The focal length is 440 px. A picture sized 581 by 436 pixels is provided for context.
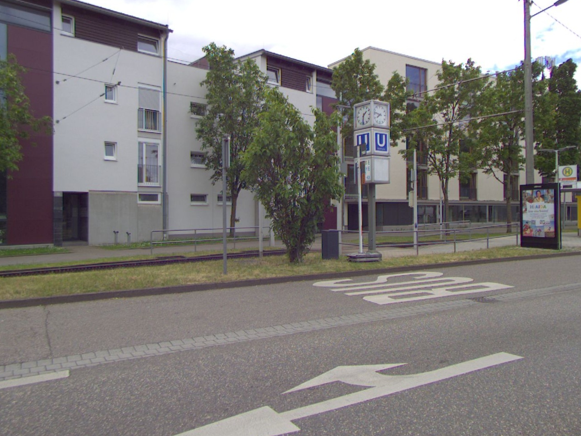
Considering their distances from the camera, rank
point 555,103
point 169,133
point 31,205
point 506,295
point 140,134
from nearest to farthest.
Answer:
point 506,295
point 31,205
point 140,134
point 169,133
point 555,103

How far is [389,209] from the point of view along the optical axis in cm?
3385

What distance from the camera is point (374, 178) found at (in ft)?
44.1

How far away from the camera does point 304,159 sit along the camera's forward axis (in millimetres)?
11107

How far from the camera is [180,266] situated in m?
10.2

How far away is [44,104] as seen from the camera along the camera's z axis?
1917cm

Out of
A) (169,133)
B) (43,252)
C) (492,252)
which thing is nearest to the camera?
(492,252)

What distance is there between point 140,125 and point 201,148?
405cm

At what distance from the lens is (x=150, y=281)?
8386mm

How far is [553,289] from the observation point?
928cm

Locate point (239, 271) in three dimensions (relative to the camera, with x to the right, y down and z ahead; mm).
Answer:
(-1109, 1114, 9566)

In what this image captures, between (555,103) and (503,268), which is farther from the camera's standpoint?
(555,103)

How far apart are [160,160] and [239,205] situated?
19.6ft

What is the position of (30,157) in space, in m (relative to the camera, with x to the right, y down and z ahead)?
(-11.50, -2.57, 18.81)

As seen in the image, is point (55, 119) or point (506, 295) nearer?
point (506, 295)

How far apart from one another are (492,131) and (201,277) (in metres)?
27.1

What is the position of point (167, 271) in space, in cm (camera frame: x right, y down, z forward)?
(-266, 109, 943)

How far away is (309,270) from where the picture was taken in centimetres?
1006

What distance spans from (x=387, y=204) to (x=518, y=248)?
60.7 ft

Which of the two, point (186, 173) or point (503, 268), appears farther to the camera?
point (186, 173)

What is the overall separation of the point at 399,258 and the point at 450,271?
134 cm

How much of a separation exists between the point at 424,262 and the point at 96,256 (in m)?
10.1

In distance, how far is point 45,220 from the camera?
63.3 ft
